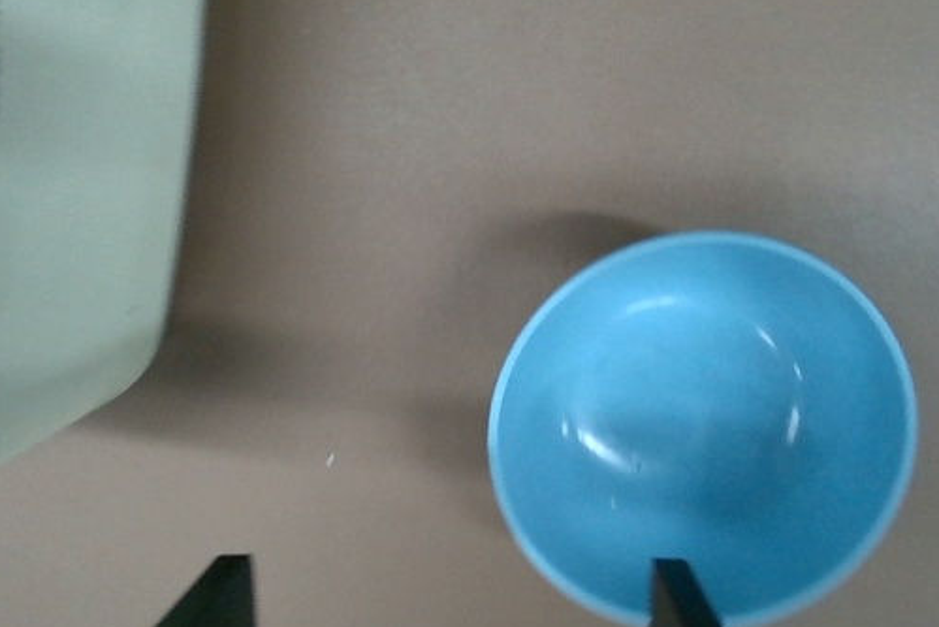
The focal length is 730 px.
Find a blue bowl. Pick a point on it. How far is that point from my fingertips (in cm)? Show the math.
Where the fingertips would meet: at (451, 606), depth ≈ 16.4 cm
Blue bowl: at (706, 405), depth ≈ 27.4 cm
Ahead = object depth - fingertip depth = 27.4 - 16.4 = 11.0 cm
Right of the fingertips ≈ 8.9 cm
Down from the fingertips ≈ -3.4 cm
Total distance = sqrt(ahead^2 + right^2 + down^2) = sqrt(11.0^2 + 8.9^2 + (-3.4)^2) = 14.6 cm
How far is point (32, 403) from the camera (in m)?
0.191
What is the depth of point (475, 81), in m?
0.264
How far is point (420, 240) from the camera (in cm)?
27.7
